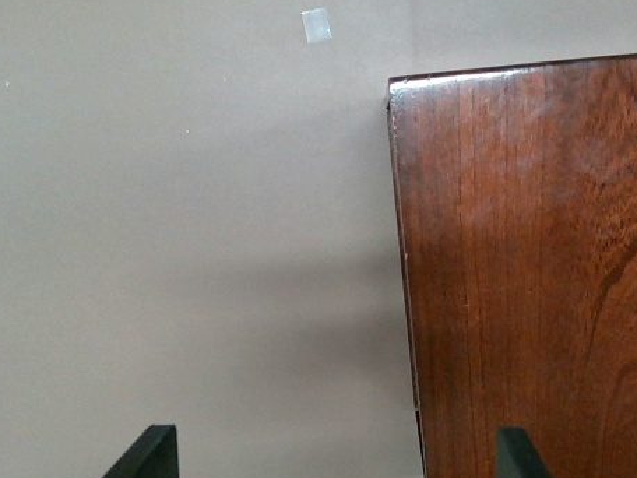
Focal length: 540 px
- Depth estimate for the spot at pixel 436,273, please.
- approximately 352 mm
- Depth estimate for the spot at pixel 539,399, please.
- approximately 362 mm
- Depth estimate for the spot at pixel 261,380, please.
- approximately 607 mm
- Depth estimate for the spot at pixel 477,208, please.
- approximately 341 mm
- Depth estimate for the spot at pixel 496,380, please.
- approximately 362 mm
